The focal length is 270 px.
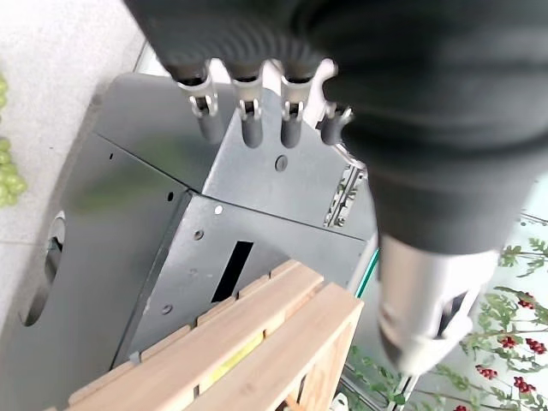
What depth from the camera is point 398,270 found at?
69mm

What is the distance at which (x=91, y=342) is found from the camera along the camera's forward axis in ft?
1.05

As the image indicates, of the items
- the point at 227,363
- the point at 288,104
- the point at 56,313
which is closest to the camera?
the point at 288,104

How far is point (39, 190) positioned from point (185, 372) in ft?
1.60

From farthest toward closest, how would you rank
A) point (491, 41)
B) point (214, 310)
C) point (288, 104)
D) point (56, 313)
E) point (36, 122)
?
point (36, 122), point (56, 313), point (214, 310), point (288, 104), point (491, 41)

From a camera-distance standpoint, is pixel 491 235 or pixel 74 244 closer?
pixel 491 235

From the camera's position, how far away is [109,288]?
1.054 feet

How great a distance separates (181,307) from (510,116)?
327mm

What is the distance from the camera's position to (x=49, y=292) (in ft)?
1.43

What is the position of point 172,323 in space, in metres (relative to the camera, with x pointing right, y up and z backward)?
(-0.122, -0.117, -0.306)

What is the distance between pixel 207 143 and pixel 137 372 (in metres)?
0.24

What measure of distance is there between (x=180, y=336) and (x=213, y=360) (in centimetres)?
5.4

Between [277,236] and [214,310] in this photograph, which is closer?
[214,310]

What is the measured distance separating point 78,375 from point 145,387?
0.14 metres

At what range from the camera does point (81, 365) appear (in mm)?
322

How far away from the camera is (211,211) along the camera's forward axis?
293 millimetres

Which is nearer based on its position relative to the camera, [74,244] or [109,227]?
[109,227]

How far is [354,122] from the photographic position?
0.218 feet

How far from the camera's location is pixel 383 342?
8.8cm

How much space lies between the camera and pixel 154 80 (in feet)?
1.30

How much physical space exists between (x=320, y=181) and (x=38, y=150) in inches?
20.47

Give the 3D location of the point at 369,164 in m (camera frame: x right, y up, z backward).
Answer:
(0.021, 0.013, -0.064)

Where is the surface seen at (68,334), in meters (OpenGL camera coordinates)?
(-0.284, -0.153, -0.360)
